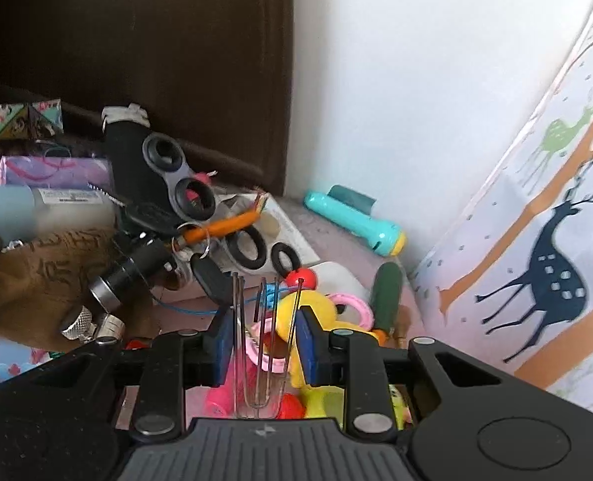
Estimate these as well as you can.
How far away from the viewer does the teal flashlight at (360, 220) sit, in cm? Format: JSON
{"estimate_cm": 37.1}
Tell me: point (105, 221) or the brown pouch at (20, 292), which is nearer the camera? Format: JSON
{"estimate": "brown pouch at (20, 292)"}
Estimate depth: the pale blue tube at (20, 212). Give it in cm. Format: JSON
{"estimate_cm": 15.5}
What is the distance between the camera and point (272, 139), in cm? Format: JSON
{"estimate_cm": 31.2}
